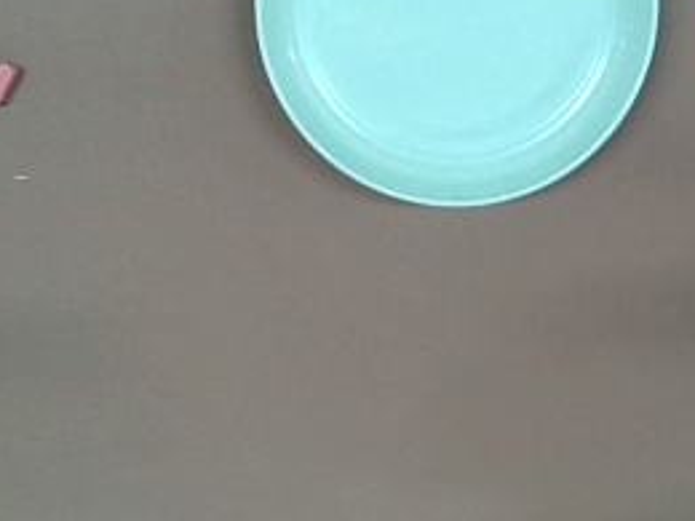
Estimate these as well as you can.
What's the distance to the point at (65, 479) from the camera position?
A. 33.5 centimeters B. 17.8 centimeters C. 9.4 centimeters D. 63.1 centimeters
D
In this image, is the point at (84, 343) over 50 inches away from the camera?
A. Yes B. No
B
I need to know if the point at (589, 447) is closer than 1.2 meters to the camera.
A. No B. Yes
B
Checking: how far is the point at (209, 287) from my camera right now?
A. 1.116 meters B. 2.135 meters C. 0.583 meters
C
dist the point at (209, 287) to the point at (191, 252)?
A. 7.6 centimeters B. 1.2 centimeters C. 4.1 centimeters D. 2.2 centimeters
D
